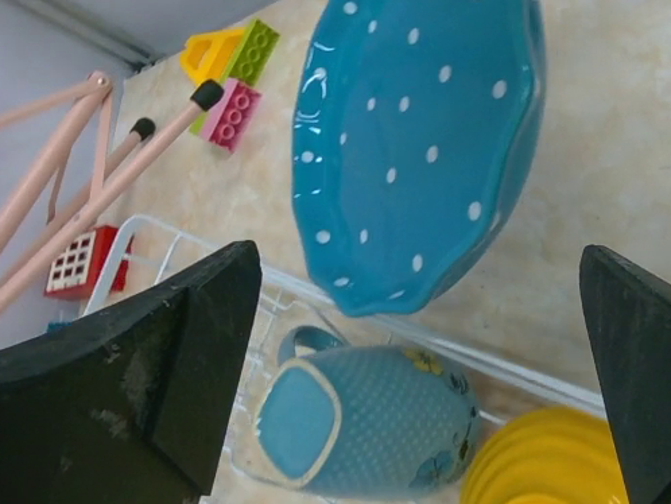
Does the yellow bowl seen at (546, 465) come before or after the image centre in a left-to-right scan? after
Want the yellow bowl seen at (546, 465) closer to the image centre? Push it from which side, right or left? right
